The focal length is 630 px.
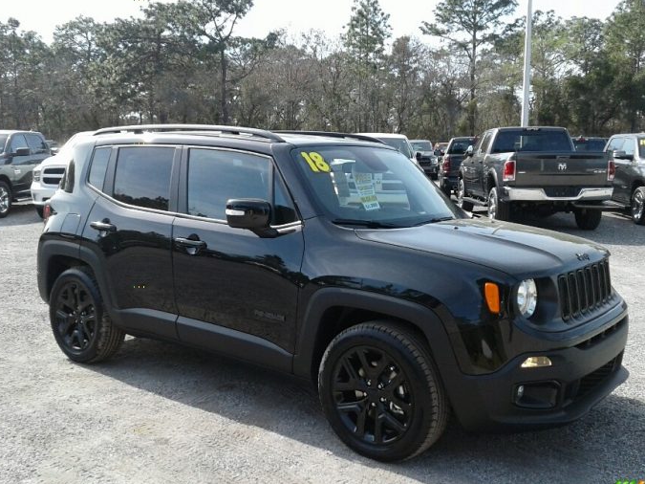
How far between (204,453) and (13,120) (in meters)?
72.1

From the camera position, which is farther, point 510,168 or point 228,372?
point 510,168

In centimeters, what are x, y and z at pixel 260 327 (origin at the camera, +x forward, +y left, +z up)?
(390, 38, -53)

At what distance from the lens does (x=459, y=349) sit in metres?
3.17

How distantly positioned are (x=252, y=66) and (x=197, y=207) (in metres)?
47.2

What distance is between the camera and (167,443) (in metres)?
3.70

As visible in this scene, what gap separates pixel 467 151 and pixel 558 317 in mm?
11140

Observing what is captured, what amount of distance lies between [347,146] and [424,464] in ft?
7.04

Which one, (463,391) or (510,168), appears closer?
(463,391)

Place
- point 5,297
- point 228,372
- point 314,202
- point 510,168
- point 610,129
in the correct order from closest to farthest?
point 314,202 → point 228,372 → point 5,297 → point 510,168 → point 610,129

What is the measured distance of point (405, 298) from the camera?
3.29 metres

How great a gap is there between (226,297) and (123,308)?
105 cm

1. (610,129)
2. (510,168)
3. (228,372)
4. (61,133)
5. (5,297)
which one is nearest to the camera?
(228,372)

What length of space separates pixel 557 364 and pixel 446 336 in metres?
0.58

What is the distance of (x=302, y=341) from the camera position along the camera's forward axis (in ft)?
12.1

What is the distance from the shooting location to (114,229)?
15.3ft

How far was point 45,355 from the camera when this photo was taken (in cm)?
525

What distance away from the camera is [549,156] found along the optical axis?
37.1ft

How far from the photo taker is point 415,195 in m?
4.42

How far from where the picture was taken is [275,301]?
3804 mm

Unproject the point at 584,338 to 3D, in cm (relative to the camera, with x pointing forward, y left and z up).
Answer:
(333, -139, -51)

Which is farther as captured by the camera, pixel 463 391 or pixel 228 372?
pixel 228 372

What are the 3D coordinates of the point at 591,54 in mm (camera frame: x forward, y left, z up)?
(50981, -21825, 15261)
